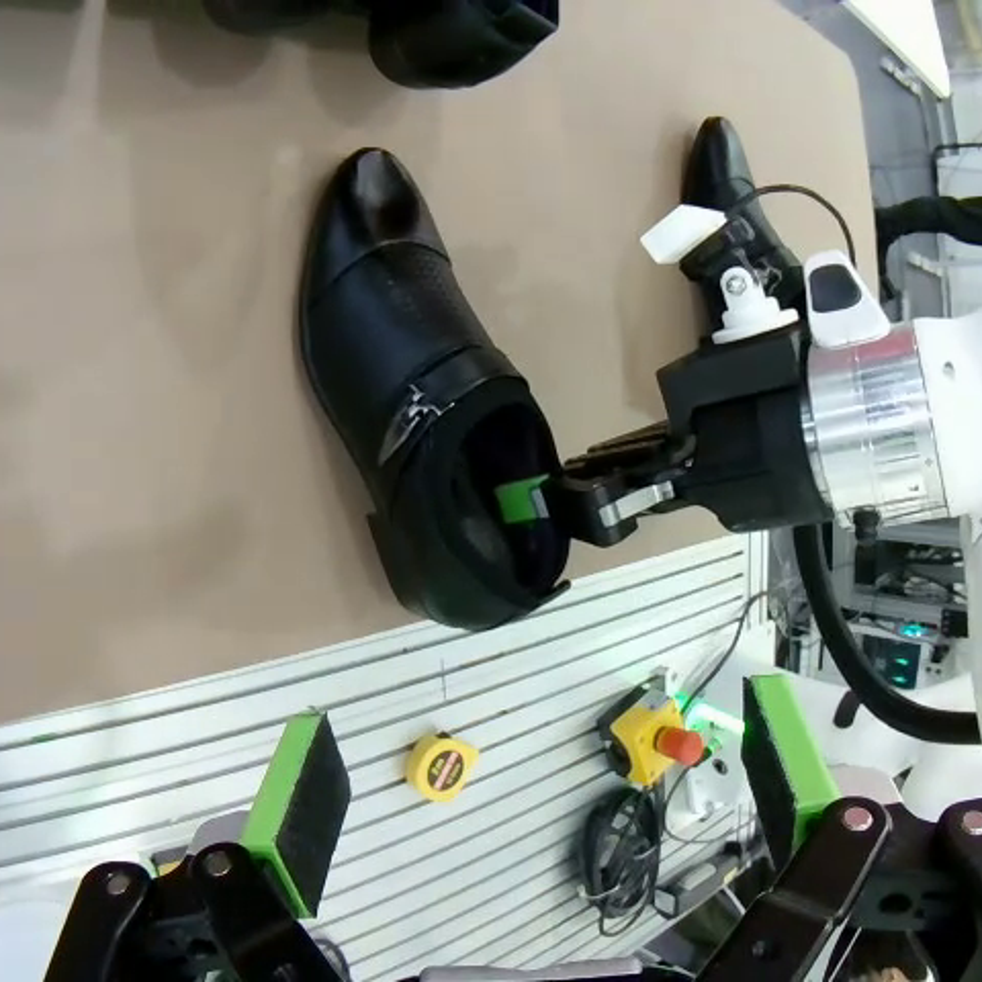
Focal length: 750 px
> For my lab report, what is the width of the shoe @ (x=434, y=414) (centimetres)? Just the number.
10.0
